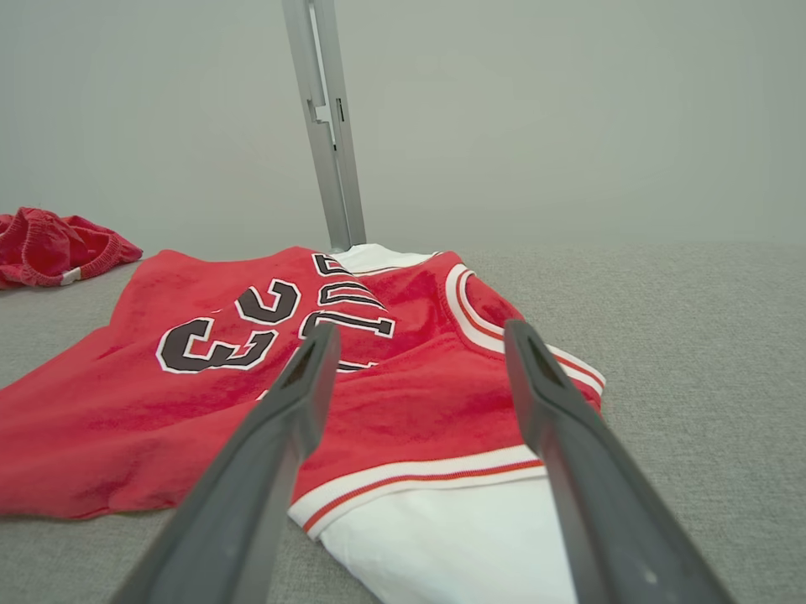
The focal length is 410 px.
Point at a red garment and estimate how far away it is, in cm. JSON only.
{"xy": [46, 250], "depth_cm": 43.5}
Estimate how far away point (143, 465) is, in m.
0.203
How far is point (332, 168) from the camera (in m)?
0.729
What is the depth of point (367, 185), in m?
0.737
